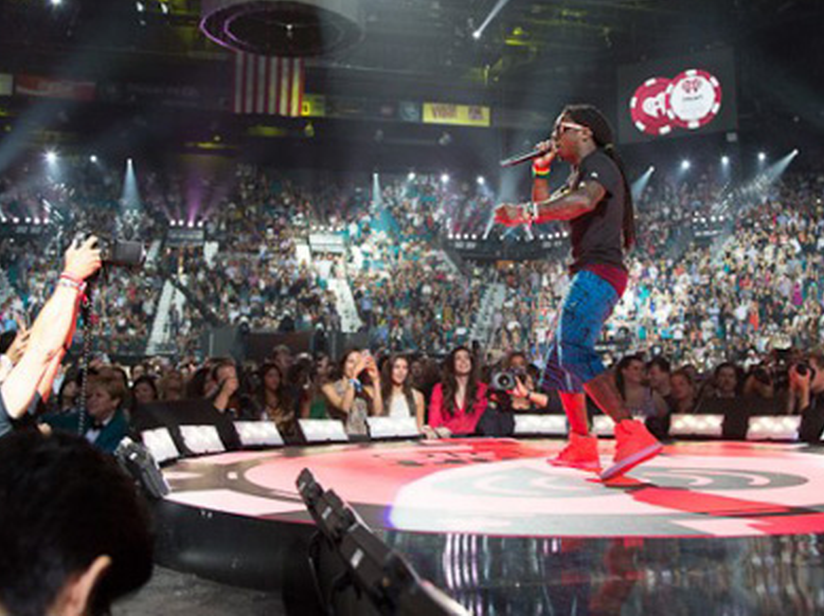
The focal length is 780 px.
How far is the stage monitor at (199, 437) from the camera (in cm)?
440.2
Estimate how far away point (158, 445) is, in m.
3.947
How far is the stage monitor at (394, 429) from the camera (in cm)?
539.1
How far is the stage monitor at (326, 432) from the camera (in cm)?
511.9
